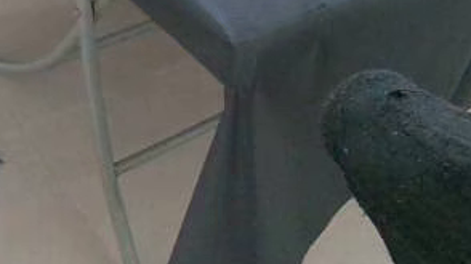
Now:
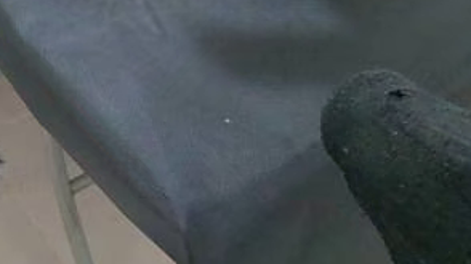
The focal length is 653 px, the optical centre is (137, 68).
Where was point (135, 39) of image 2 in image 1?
out of view
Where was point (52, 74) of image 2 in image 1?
out of view
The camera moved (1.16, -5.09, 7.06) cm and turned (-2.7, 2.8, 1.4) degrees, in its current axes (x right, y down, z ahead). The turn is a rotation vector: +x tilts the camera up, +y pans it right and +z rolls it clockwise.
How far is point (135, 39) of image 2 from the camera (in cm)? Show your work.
In image 1: out of view, so can't triangulate
Estimated depth ≈ 17.4 cm
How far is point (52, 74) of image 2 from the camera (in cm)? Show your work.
In image 1: out of view, so can't triangulate
Estimated depth ≈ 16.3 cm
